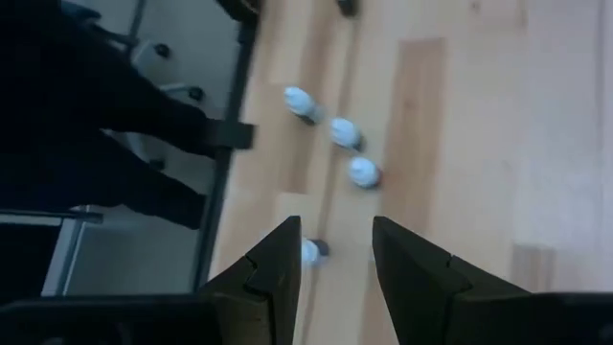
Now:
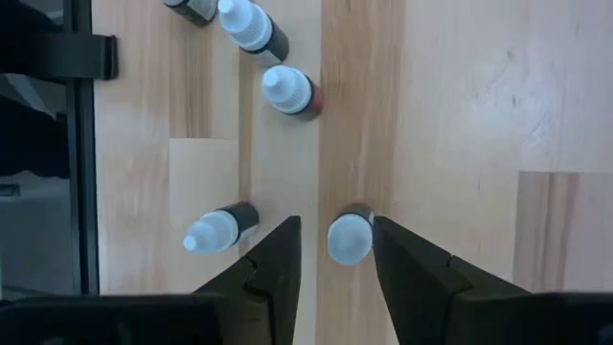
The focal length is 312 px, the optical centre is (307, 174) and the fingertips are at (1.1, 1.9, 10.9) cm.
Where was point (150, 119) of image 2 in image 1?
[266, 176]
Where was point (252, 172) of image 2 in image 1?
[329, 220]
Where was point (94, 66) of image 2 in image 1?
[236, 140]
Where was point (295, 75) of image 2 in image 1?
[369, 164]
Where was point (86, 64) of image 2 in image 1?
[231, 139]
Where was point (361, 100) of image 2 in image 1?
[409, 182]
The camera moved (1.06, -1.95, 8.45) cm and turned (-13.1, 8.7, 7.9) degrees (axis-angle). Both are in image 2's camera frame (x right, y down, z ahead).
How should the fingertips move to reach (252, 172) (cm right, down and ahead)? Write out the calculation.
In image 1: (329, 220)
Lens distortion: small
With the camera's turn undone = (329, 220) rotated by (13.1, -8.7, -7.9) degrees = (283, 148)
Shift in x = 283 − 252 = 31 px
Pixels from centre = 283 − 307 = -24 px
Depth = (focal length × move right − pixels from centre × move ahead) ÷ shift = (312 × 1.06 − (-24) × 8.45) ÷ 31 = (330.72 − (-202.8)) ÷ 31 = 533.52 ÷ 31 = 17.2 cm
Right of the camera = (x − centre x) × depth ÷ focal length = (252 − 307) × 17.2 ÷ 312 = -3.0 cm
Down from the camera = (y − centre y) × depth ÷ focal length = (172 − 174) × 17.2 ÷ 312 = -0.1 cm
From the fingertips = (right, down, depth) − fingertips = (-3.0, -0.1, 17.2) − (1.1, 1.9, 10.9) = (-4.1, -2.0, 6.3) cm
Is that point where the fingertips would close? no
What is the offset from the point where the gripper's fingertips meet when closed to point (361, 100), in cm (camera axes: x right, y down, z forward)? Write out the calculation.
In image 1: (409, 182)
Lens distortion: small
With the camera's turn undone = (409, 182) rotated by (13.1, -8.7, -7.9) degrees = (356, 100)
Shift in x = 356 − 361 = -5 px, too small to triangulate
Estimated depth ≈ 15.0 cm
Right of the camera = (x − centre x) × depth ÷ focal length = (361 − 307) × 15.0 ÷ 312 = 2.6 cm
Down from the camera = (y − centre y) × depth ÷ focal length = (100 − 174) × 15.0 ÷ 312 = -3.6 cm
From the fingertips = (right, down, depth) − fingertips = (2.6, -3.6, 15.0) − (1.1, 1.9, 10.9) = (1.5, -5.5, 4.1) cm
Is that point where the fingertips would close? no
